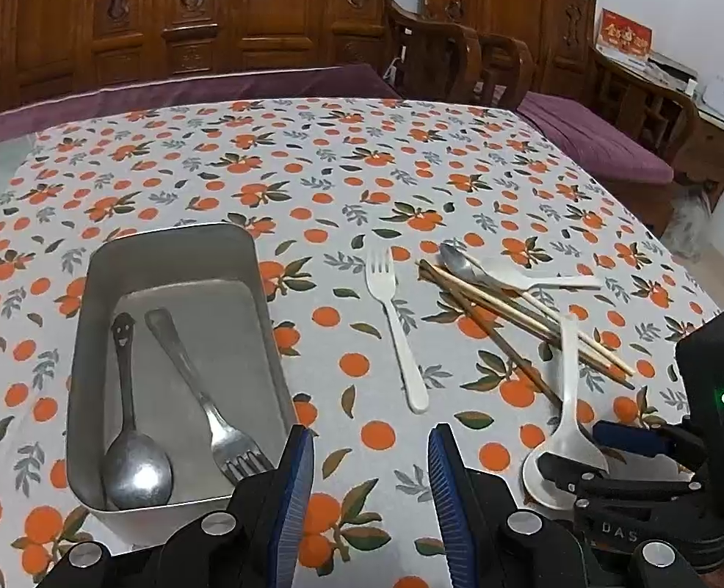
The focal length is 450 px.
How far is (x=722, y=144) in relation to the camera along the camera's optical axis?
1.25 meters

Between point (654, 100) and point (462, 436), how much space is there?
1.44 m

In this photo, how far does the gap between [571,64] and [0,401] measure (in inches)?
71.53

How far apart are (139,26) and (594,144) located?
1289mm

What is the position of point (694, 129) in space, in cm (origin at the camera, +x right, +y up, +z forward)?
(98.0, 51.3, 101.3)

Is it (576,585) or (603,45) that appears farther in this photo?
(603,45)

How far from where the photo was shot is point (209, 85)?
41.22 inches

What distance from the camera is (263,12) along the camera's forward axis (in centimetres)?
110.8

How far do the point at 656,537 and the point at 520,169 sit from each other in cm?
54.6

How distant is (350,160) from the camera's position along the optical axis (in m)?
0.54

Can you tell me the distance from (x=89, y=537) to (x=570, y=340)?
0.38m

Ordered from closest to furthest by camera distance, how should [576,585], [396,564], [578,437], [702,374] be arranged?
[576,585] → [702,374] → [396,564] → [578,437]

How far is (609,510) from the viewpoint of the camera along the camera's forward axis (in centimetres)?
17.5

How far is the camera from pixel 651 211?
115.4cm

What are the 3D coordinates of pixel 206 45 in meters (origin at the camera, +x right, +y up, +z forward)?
(-0.446, 0.723, 1.106)

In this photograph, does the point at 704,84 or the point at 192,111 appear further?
the point at 704,84

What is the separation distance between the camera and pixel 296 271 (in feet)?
1.23

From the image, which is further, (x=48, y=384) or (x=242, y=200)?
(x=242, y=200)

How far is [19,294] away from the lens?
31.7 cm

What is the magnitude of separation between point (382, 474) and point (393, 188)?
33.6cm

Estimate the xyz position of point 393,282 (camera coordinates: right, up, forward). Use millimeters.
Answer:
(26, 9, 378)

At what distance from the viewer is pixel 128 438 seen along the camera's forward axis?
0.24 metres

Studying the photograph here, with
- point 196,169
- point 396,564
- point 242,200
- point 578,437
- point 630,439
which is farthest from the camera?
point 196,169
